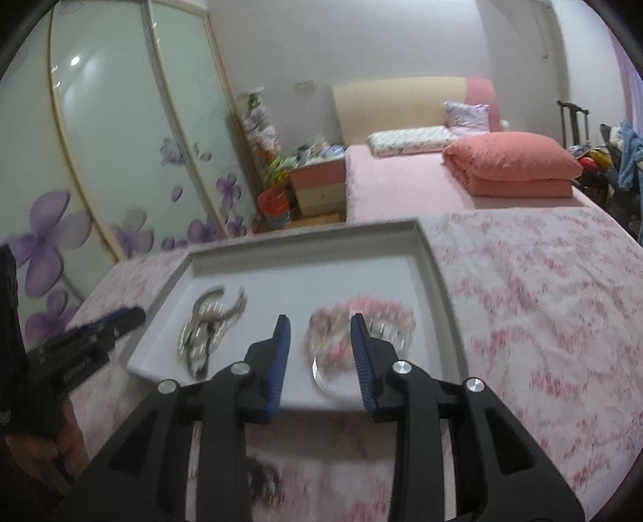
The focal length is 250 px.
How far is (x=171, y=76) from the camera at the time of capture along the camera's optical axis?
1033mm

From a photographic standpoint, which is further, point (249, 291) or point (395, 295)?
point (249, 291)

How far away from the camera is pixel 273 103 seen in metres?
1.806

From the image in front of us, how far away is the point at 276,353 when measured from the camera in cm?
8.9

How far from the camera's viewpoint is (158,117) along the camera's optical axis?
40.58 inches

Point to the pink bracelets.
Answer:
[390, 311]

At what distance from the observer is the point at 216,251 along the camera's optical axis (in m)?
0.334

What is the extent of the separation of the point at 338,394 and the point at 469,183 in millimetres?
1132

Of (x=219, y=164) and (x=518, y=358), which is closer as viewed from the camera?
(x=518, y=358)

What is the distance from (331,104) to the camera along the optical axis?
1778mm

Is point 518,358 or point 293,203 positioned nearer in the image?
point 518,358

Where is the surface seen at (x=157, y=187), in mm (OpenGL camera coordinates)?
(-881, 404, -1081)

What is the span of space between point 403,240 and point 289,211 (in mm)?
1878

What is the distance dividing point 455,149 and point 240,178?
1.651 metres

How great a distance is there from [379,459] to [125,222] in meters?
1.242

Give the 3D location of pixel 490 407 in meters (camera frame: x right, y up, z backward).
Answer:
(0.052, -0.045, -0.052)

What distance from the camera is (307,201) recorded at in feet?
6.605

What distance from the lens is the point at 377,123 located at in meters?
1.771
